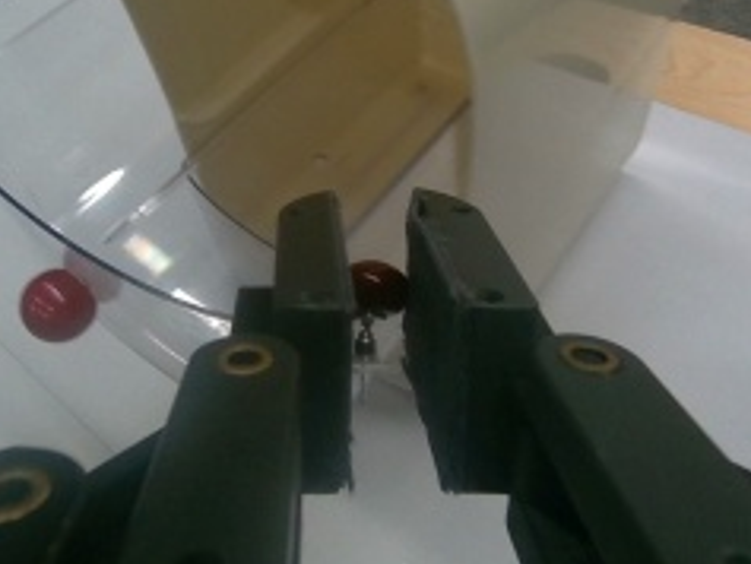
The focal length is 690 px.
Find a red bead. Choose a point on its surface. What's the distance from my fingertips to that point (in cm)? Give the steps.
Where the fingertips would meet: pixel (366, 251), depth ≈ 11.2 cm
Red bead: pixel (58, 305), depth ≈ 15.6 cm
Forward = object depth − fingertip depth = 15.6 − 11.2 = 4.4 cm
Right of the fingertips ≈ -6.6 cm
Down from the fingertips ≈ 1.5 cm
Distance = √(forward² + right² + down²) = √(4.4² + (-6.6)² + 1.5²) = 8.1 cm
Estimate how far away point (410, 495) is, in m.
0.252
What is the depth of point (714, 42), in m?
0.411
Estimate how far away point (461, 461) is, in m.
0.075
